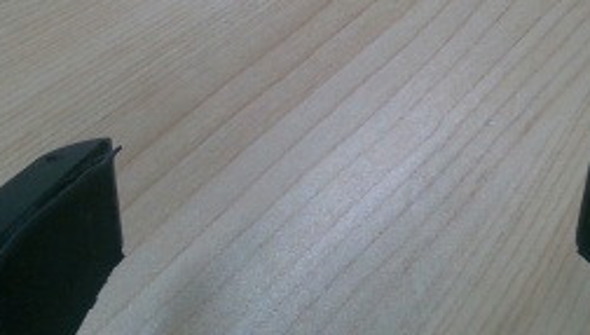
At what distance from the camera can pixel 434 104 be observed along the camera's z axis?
151 mm

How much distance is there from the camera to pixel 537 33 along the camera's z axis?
6.44 inches

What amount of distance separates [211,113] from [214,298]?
5.4cm

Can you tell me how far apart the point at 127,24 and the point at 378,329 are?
12.2cm

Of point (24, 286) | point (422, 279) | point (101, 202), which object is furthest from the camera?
point (422, 279)

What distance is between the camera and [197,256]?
131 millimetres

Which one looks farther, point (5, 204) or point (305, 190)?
point (305, 190)

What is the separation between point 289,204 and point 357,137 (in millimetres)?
29

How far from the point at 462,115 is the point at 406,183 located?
29 mm

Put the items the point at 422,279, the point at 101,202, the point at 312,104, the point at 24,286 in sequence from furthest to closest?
the point at 312,104 > the point at 422,279 > the point at 101,202 > the point at 24,286

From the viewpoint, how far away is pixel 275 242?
132 millimetres

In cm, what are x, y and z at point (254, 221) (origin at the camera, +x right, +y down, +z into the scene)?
(-1.1, 1.4, 13.5)

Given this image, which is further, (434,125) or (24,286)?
(434,125)

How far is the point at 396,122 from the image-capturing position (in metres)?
0.148

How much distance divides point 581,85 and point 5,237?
15.8 cm

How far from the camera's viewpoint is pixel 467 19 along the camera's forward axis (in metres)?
0.166

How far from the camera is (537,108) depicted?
15.0 cm

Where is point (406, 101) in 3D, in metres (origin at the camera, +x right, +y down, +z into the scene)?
(0.033, -0.020, 0.152)

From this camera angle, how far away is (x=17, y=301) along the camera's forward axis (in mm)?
64

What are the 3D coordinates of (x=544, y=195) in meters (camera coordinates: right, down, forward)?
(0.067, 0.007, 0.138)

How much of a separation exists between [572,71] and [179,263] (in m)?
0.131

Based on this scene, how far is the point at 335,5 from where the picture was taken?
0.170 metres

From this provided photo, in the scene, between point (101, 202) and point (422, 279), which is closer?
point (101, 202)
